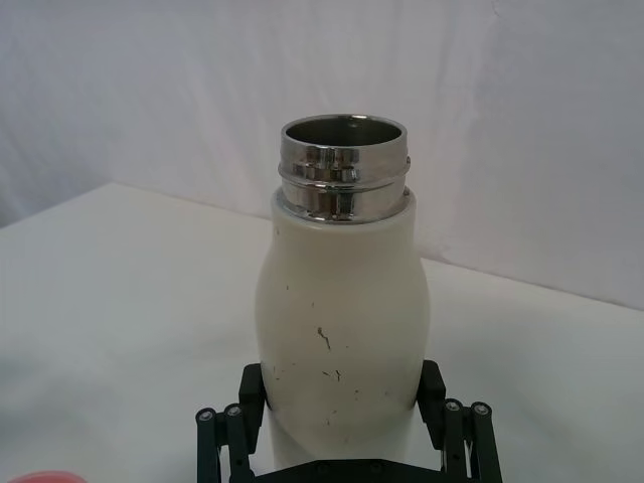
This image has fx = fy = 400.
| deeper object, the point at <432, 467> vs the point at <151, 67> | The point at <151, 67> |
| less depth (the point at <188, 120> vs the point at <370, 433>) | The point at <370, 433> |
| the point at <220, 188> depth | 56.4cm |
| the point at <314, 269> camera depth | 12.0cm |
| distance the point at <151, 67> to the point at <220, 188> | 17.5cm |
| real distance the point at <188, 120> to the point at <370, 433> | 48.6cm |
